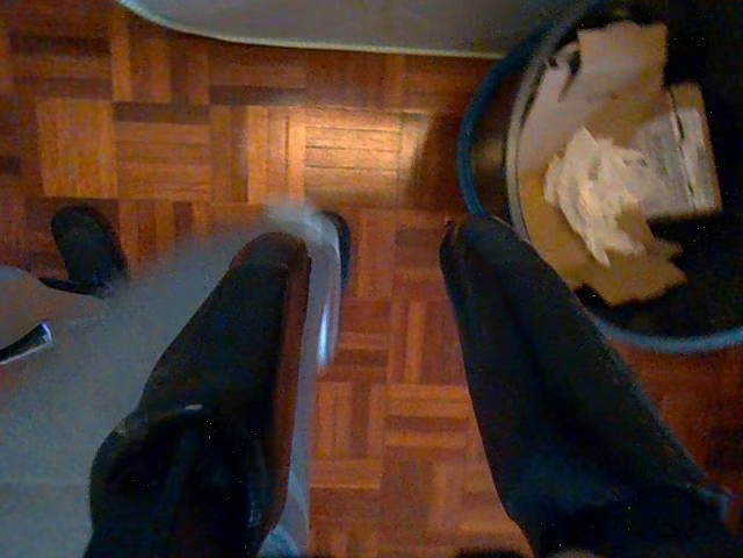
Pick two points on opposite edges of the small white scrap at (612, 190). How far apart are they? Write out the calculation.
True size ≈ 10.2 cm
Endpoints: (570, 225), (646, 162)
Apparent size = √((646 - 570)² + (225 - 162)²) = 99 px
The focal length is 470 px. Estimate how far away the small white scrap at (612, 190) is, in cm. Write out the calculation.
Depth = focal length · true size / apparent size = 470 · 10.2 / 99 = 48.4 cm
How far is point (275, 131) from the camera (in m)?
0.61
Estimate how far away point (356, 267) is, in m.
0.65
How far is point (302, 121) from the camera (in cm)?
60.7
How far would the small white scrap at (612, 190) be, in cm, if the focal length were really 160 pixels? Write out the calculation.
Depth = focal length · true size / apparent size = 160 · 10.2 / 99 = 16.5 cm
